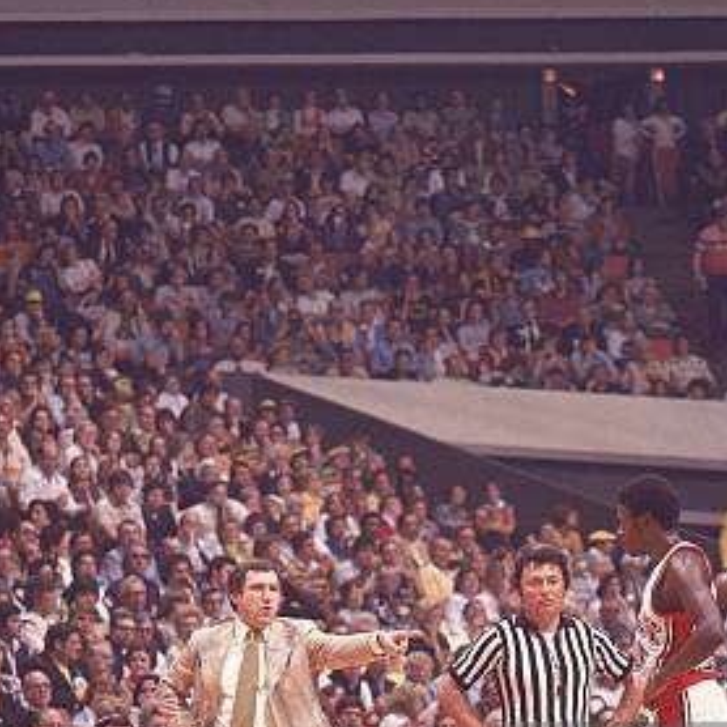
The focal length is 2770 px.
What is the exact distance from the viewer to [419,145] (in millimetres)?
32909

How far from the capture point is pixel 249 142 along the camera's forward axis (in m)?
32.6

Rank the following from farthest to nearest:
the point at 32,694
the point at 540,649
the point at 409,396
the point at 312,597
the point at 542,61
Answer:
the point at 542,61, the point at 409,396, the point at 312,597, the point at 32,694, the point at 540,649

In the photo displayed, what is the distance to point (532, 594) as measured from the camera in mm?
12103

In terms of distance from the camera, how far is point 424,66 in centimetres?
3470

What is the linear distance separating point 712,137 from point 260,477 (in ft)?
38.2

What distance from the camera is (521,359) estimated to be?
98.6ft

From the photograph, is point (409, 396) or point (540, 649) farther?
point (409, 396)

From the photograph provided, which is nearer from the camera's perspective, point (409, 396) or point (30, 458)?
point (30, 458)

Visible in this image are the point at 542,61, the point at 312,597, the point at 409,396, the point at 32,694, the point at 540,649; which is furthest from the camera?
the point at 542,61

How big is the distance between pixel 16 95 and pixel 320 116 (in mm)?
3826

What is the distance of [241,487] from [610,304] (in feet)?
29.6

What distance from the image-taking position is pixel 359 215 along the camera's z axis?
3132 centimetres

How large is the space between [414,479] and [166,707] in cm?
1045

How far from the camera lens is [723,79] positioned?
35452mm

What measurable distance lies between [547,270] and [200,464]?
27.9 ft

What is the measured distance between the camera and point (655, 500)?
11.7 meters

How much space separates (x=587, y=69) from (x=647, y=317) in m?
4.63

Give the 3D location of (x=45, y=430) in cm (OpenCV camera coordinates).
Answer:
(-262, 55, 2282)

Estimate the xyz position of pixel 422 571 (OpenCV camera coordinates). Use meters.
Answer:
(0.51, 1.78, 23.70)

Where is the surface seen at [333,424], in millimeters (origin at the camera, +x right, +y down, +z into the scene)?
(-300, 612, 27608)

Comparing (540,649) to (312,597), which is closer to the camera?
(540,649)

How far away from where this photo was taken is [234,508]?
911 inches
